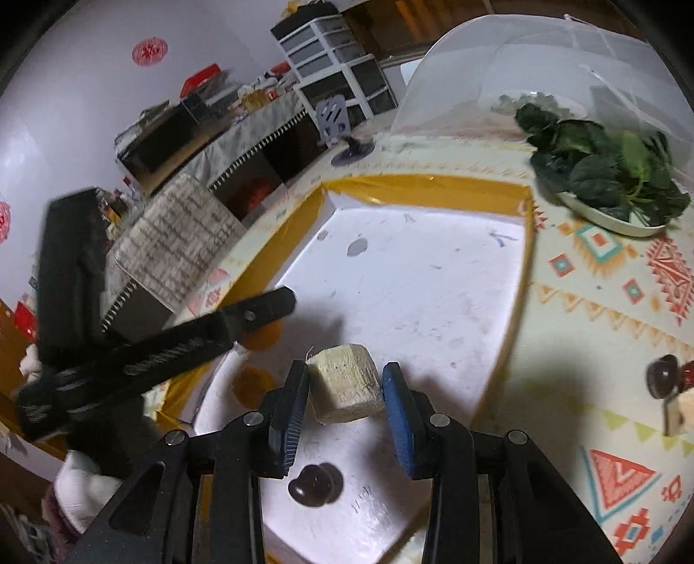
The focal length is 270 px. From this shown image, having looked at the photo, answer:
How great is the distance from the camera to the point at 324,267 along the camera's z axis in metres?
0.262

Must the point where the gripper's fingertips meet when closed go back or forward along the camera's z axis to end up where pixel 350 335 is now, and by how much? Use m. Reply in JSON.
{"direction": "forward", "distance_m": 0.072}

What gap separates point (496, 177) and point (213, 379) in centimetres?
36.9

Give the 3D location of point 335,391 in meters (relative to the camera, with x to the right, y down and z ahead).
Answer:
(-0.003, 0.040, 0.112)

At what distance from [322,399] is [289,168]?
186.7cm

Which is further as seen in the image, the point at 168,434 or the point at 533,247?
the point at 533,247

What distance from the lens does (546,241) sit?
0.169 meters

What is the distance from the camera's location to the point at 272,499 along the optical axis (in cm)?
14.5

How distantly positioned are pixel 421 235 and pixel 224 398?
236 mm

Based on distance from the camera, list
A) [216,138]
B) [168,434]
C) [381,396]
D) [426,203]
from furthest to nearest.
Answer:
1. [216,138]
2. [426,203]
3. [381,396]
4. [168,434]

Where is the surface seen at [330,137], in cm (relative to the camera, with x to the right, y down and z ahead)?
(-2.0, -26.4, 37.7)

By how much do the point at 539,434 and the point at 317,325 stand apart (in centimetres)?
18.5

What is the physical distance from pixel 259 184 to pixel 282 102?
51.0 cm

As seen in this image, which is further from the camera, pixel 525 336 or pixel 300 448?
pixel 300 448

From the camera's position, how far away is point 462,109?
0.293 metres

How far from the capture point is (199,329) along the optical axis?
89 mm

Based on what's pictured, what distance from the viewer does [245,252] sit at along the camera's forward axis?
0.369 meters

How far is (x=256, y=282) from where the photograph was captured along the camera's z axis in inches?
10.35

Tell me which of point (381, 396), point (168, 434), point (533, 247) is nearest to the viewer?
point (168, 434)

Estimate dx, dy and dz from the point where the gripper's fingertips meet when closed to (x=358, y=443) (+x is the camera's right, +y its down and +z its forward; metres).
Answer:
(0.009, 0.053, 0.021)

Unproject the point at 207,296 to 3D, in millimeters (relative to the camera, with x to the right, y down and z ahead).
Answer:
(-196, -5, 351)

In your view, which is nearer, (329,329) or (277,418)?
(277,418)

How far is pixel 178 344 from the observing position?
0.272 feet

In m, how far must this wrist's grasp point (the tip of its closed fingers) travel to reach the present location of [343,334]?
0.076

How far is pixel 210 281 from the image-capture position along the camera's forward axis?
37.3 cm

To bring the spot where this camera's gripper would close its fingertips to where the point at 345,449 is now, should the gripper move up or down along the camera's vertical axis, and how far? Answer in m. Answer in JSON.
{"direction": "down", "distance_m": 0.058}

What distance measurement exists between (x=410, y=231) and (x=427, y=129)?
229 millimetres
